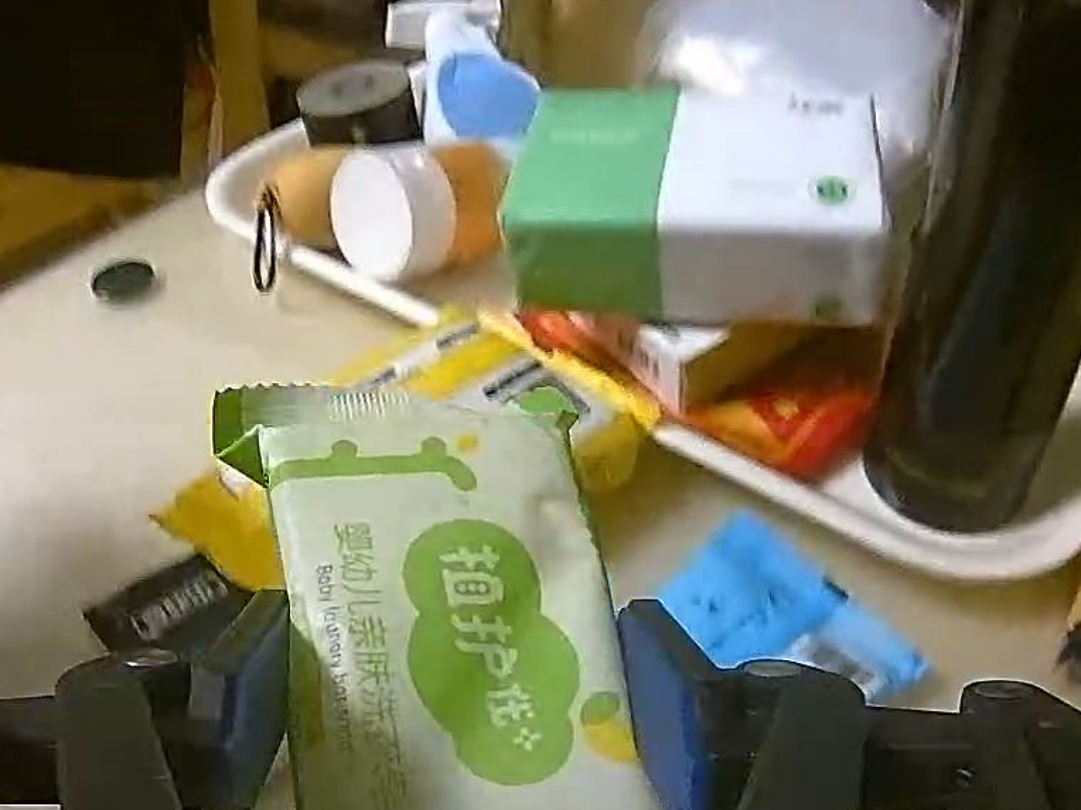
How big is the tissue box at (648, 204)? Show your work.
True size ≈ 13.1 cm
Edge pixels: (505, 195), (886, 219)
Apparent size = √((886 − 505)² + (219 − 195)²) = 382 px
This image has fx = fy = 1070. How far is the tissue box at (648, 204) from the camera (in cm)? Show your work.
Distance = focal length × true size / apparent size = 1070 × 13.1 / 382 = 36.7 cm
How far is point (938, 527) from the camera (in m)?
0.335
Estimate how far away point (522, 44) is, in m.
0.558
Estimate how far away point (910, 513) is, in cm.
34.1
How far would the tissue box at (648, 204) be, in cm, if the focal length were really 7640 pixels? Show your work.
Distance = focal length × true size / apparent size = 7640 × 13.1 / 382 = 262.0 cm
